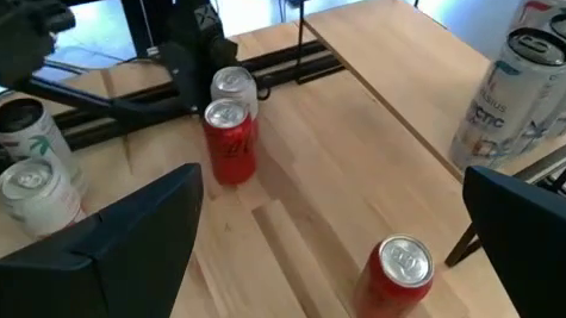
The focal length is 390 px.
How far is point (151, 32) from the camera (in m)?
1.008
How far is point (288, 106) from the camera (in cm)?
69.4
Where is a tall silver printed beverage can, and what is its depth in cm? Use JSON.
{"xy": [528, 67], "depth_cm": 31.8}
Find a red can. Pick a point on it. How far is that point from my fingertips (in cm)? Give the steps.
Where the fingertips would meet: pixel (344, 178), depth ≈ 10.9 cm
Red can: pixel (392, 286), depth ≈ 36.1 cm
Ahead = object depth − fingertip depth = 36.1 − 10.9 = 25.2 cm
Right of the fingertips ≈ 7.0 cm
Down from the fingertips ≈ 14.5 cm
Distance = √(ahead² + right² + down²) = √(25.2² + 7.0² + 14.5²) = 29.9 cm
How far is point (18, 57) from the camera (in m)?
0.346
